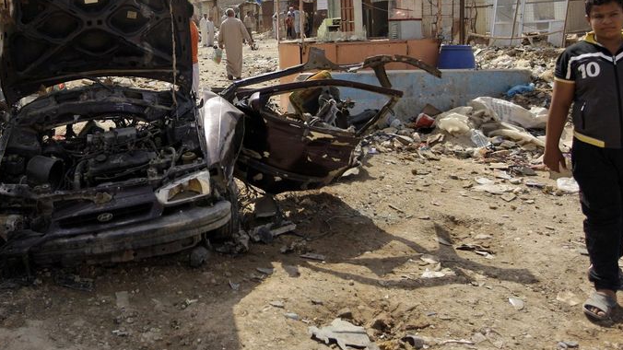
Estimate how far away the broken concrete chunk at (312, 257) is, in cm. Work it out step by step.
Opposite edges: (299, 254), (326, 259)
Physical size: about 20.1 cm
Size in the image = sqrt((326 - 299)^2 + (259 - 254)^2) = 27 px
Focal length: about 610 px
Depth = focal length * physical size / size in the image = 610 * 20.1 / 27 = 454.1 cm
